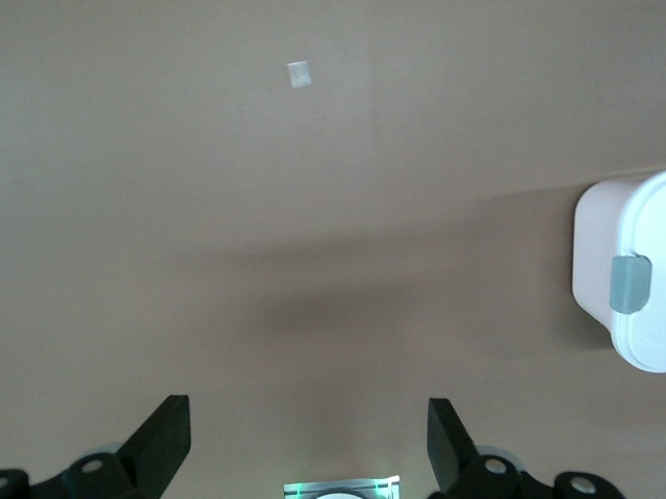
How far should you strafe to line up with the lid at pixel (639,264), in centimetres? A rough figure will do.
34 cm to the right

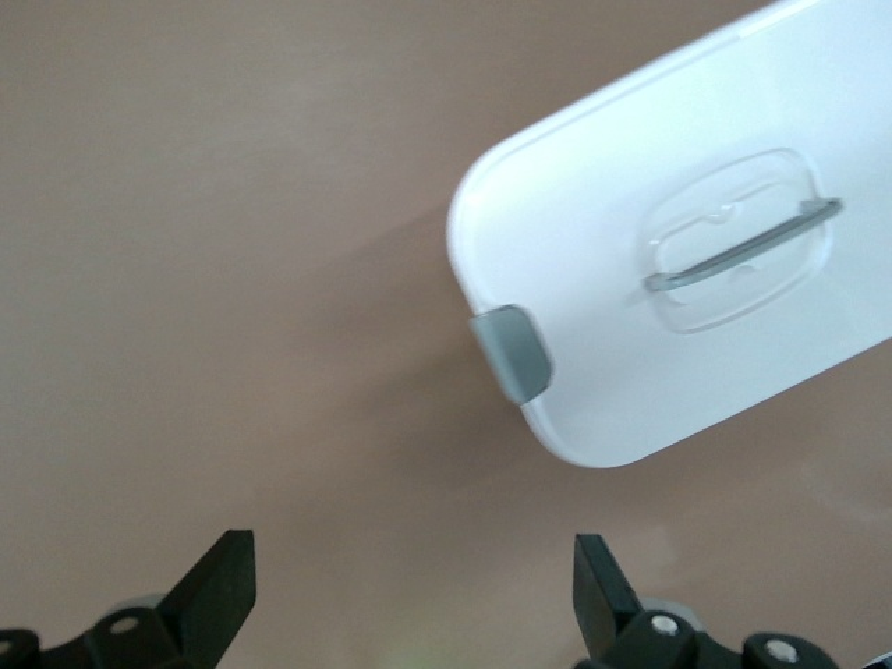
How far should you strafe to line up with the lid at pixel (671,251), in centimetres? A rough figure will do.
15 cm to the right

